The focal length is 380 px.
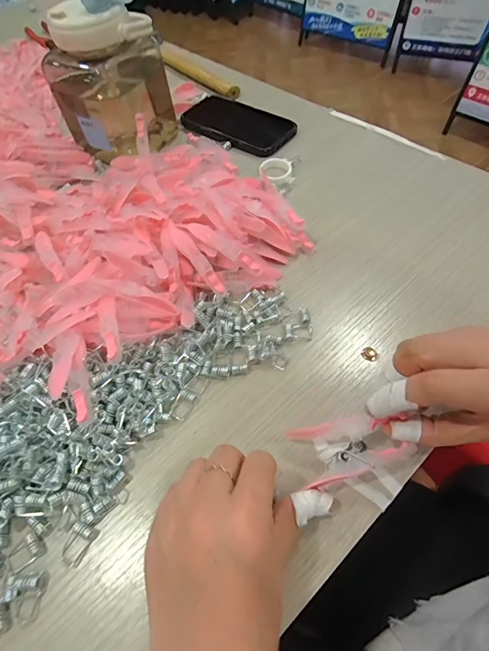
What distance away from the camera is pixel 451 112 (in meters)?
1.783

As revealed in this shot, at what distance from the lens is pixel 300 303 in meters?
0.331

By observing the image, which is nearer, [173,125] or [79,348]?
[79,348]

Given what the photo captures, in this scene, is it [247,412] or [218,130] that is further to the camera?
[218,130]

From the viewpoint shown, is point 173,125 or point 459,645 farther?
point 173,125

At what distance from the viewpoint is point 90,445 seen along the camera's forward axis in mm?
261

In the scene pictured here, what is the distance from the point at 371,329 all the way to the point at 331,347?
0.124ft

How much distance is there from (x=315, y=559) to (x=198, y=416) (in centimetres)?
12.0

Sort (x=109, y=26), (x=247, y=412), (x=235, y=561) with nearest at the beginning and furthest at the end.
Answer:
(x=235, y=561), (x=247, y=412), (x=109, y=26)

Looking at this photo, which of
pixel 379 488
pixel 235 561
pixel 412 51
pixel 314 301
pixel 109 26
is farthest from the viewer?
pixel 412 51

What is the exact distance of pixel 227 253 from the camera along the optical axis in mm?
336

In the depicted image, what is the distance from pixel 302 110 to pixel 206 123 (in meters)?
0.130

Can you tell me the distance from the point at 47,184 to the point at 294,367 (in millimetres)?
380

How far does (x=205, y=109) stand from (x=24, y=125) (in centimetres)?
23.7

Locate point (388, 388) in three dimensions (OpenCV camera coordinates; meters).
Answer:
(0.082, 0.036, 0.215)

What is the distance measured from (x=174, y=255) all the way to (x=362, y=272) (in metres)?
0.172

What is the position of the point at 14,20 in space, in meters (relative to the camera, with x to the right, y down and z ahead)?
(-0.516, -0.685, 0.849)

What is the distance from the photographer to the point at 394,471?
24.5cm

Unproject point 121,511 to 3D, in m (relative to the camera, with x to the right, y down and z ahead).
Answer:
(-0.082, 0.125, 0.252)

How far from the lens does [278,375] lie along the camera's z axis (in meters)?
0.295

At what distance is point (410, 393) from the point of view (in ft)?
0.667

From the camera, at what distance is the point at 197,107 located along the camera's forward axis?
52.1 centimetres

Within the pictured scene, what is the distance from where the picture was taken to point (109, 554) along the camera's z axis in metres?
0.239
